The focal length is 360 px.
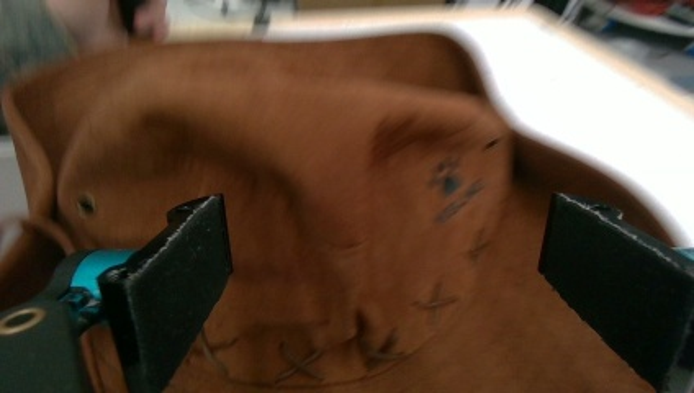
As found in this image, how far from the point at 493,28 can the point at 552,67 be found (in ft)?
0.370

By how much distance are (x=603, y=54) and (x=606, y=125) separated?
0.576 ft

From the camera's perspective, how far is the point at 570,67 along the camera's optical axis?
1.314 ft

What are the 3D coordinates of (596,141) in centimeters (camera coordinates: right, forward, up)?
(21.5, 30.3, 4.7)

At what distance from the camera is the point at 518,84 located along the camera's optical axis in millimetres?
367

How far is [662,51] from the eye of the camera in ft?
7.020

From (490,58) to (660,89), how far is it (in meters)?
0.180

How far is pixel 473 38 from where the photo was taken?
1.452 ft

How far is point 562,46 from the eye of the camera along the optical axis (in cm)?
44.1

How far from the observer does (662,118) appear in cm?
33.6

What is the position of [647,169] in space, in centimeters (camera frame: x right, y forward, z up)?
(23.8, 28.0, 2.1)

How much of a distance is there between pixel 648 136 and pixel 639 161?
4.7cm

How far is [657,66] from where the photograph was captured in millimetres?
1987

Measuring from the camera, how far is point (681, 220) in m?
0.242
